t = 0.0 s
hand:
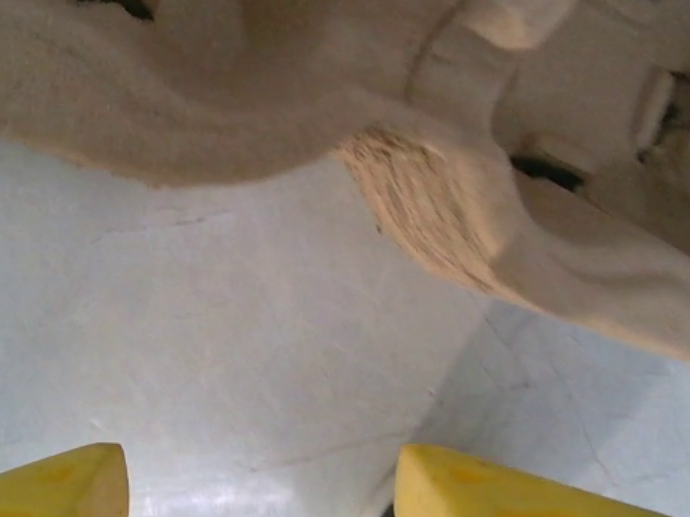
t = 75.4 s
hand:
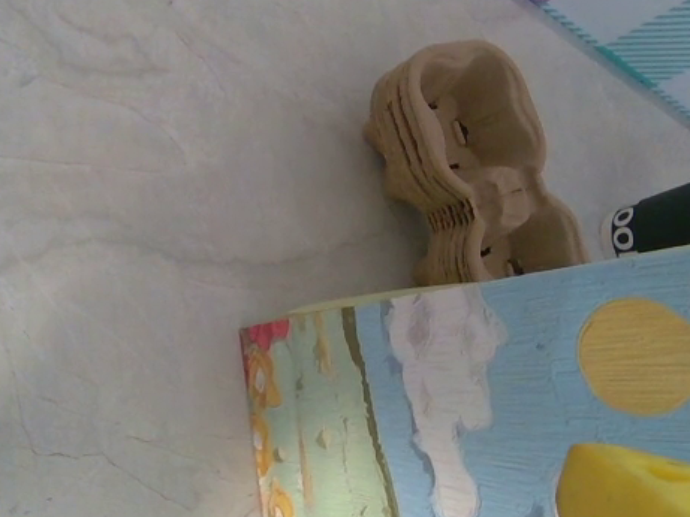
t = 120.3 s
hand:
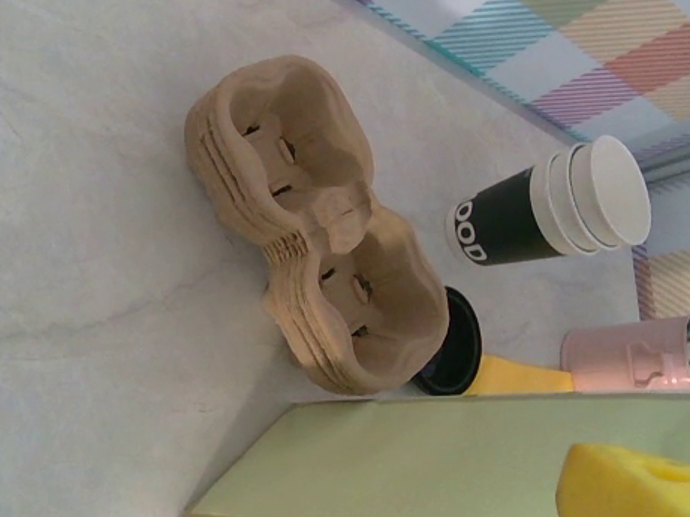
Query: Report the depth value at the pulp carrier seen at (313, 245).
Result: I'd estimate 0.345 m.
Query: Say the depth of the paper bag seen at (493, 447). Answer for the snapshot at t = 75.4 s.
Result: 0.189 m, roughly.
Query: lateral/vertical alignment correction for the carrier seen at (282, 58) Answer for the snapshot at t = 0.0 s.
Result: Needs 0.003 m to the right and 0.059 m up to point at the carrier seen at (282, 58).
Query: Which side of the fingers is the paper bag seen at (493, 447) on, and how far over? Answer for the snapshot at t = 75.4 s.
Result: About 0.075 m to the right.
